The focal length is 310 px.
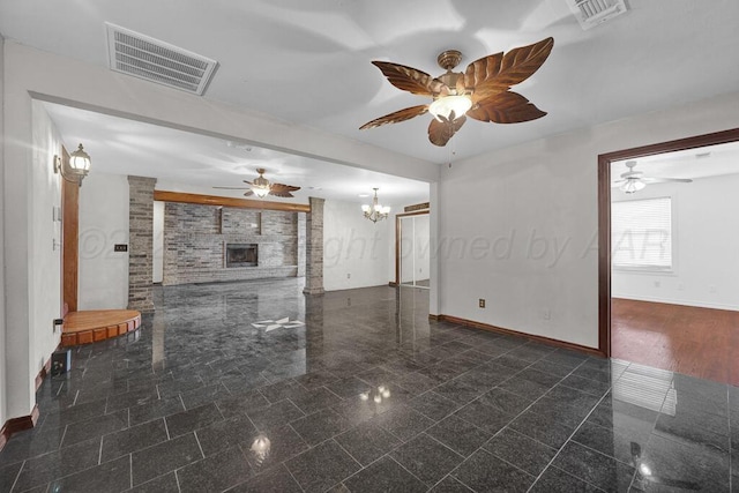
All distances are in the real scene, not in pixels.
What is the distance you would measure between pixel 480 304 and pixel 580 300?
49.0 inches

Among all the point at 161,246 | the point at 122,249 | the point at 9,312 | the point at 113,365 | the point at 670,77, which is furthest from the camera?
the point at 161,246

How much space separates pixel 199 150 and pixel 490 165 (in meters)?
4.06

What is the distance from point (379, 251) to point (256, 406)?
298 inches

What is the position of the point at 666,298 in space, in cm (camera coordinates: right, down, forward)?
(605, 106, 623)

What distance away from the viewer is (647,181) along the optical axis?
461 centimetres

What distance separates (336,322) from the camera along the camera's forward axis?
488 cm

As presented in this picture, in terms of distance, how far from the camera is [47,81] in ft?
6.85

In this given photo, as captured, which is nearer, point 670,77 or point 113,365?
point 670,77

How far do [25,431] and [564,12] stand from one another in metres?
4.17

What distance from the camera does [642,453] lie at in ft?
5.86

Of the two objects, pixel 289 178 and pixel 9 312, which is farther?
pixel 289 178

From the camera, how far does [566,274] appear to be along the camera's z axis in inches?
142

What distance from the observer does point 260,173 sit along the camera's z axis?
5.27 metres

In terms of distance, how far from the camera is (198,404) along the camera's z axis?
7.68 ft

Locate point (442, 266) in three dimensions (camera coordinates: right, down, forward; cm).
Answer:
(117, 31, 491)

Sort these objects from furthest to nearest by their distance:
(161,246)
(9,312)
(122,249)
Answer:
(161,246) > (122,249) > (9,312)

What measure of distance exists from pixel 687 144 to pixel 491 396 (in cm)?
296

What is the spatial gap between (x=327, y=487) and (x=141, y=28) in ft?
9.16

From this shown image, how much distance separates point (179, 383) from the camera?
269 centimetres

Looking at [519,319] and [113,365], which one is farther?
[519,319]

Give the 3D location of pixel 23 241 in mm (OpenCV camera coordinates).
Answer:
(-2258, -30, 2002)

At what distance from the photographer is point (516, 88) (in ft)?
8.36
